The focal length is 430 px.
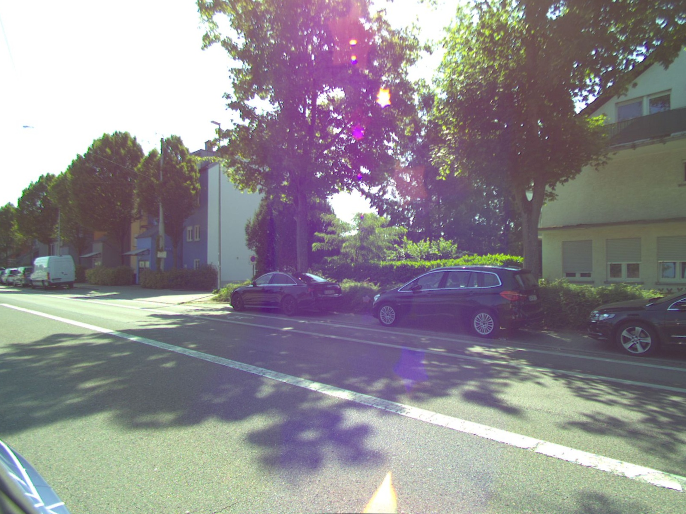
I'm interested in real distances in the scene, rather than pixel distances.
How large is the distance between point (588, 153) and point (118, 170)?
1462 inches

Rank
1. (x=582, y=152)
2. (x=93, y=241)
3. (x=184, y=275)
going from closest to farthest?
(x=582, y=152) → (x=184, y=275) → (x=93, y=241)

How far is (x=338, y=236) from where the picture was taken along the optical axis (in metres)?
23.0

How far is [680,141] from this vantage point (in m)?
14.6

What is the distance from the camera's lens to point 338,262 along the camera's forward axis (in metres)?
22.6

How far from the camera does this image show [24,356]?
7.38 metres

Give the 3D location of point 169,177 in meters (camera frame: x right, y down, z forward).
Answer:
(-12.25, -5.43, 30.71)

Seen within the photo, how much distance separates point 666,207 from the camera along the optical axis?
1554cm

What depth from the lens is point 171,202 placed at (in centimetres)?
3049

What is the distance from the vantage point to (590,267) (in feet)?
58.0

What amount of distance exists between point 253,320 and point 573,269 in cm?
1379

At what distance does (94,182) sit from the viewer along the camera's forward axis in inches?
1428

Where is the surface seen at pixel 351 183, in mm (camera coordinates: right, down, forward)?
(410, -3325, 19878)

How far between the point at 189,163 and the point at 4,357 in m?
27.2

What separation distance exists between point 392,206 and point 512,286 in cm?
2581

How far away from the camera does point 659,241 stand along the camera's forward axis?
1573cm

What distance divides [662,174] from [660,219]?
7.10ft

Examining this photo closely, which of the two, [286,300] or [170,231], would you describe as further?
[170,231]

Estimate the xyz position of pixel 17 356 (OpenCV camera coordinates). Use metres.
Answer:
(-5.47, 1.62, 7.44)

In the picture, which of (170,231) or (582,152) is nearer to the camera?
(582,152)

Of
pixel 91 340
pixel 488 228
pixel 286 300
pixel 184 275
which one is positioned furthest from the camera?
pixel 488 228

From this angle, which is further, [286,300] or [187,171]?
[187,171]

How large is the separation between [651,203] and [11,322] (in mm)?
21641
